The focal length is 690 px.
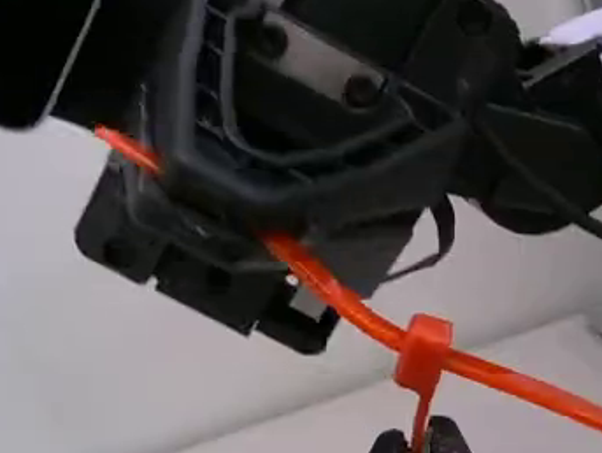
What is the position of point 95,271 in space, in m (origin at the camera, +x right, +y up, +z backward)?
(-0.243, -0.053, -0.877)

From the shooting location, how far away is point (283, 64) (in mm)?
139

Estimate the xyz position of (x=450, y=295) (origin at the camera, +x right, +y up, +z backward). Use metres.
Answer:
(0.202, -0.094, -0.915)

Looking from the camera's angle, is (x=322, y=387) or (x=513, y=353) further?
(x=322, y=387)

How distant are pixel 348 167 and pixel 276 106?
25 millimetres

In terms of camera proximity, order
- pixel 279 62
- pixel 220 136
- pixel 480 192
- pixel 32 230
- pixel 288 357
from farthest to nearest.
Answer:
pixel 288 357 > pixel 32 230 > pixel 480 192 > pixel 279 62 > pixel 220 136

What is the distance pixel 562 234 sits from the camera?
0.891m

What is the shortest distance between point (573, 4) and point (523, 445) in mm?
527

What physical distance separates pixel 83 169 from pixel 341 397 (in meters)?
0.437

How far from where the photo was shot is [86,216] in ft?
0.543

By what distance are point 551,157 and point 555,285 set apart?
2.447ft

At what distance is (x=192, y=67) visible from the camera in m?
0.119

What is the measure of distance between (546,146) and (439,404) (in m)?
0.674

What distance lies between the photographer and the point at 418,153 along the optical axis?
13.0 centimetres

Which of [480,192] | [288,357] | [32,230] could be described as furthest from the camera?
[288,357]

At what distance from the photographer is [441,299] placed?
91.6 centimetres

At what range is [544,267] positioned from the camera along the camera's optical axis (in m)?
0.906

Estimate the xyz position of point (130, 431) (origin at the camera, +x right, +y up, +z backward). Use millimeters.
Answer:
(-219, -268, -951)

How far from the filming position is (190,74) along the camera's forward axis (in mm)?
118

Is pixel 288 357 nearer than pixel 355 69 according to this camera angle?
No

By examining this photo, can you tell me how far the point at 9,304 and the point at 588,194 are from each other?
0.795m

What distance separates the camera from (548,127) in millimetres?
223
